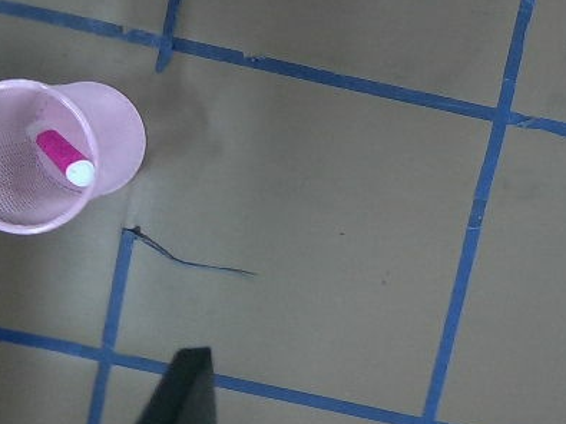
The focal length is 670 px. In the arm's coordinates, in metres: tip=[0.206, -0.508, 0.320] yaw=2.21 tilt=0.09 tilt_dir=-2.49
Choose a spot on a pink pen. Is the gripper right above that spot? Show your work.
Pink pen: pixel (78, 169)
Where the gripper would land: (378, 188)
Offset right in the image ≈ -0.168 m
Offset up in the image ≈ 0.030 m
Image right, in the arm's axes = (cos(yaw), sin(yaw)) = (cos(2.21), sin(2.21)) = (-0.597, 0.803)
Image up, in the arm's axes = (-sin(yaw), cos(yaw)) = (-0.803, -0.597)
Move = offset right * image right + offset up * image up = -0.168 * (-0.597, 0.803) + 0.030 * (-0.803, -0.597) = (0.076, -0.153) m
New position = tip + move = (0.206, -0.508) + (0.076, -0.153) = (0.282, -0.661) m
Distance to move = sqrt(0.076^2 + (-0.153)^2) = 0.171 m
Lined up (within 0.02 m)? 0.171 >= 0.02, so no
